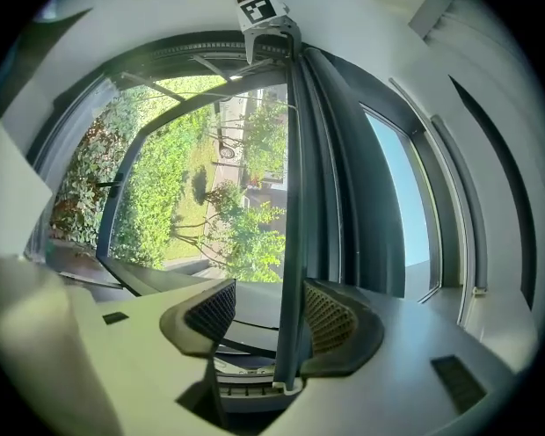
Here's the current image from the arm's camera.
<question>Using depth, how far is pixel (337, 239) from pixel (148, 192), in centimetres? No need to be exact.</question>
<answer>Around 120 centimetres</answer>
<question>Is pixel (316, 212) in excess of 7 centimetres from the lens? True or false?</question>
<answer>True</answer>
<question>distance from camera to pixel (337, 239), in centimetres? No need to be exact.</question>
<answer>Around 10 centimetres</answer>
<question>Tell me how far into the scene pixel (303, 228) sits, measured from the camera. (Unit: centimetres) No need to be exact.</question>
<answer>Around 10 centimetres</answer>
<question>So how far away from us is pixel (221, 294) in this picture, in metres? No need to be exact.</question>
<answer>Around 0.08 metres</answer>
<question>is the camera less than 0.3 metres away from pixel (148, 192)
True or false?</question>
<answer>False</answer>
